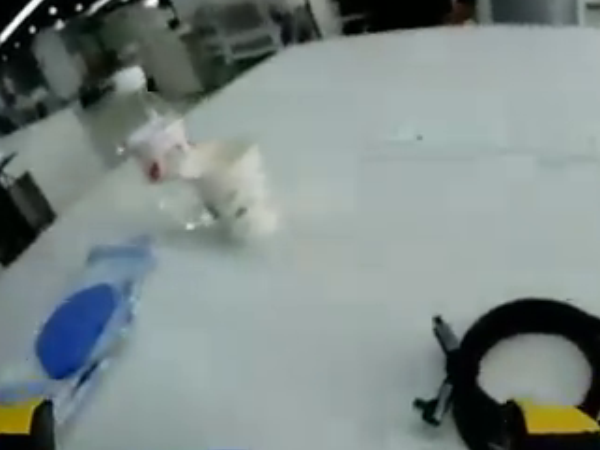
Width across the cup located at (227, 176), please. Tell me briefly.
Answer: 5.9 cm
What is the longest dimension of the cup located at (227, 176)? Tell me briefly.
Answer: Best guess, 9.1 cm.
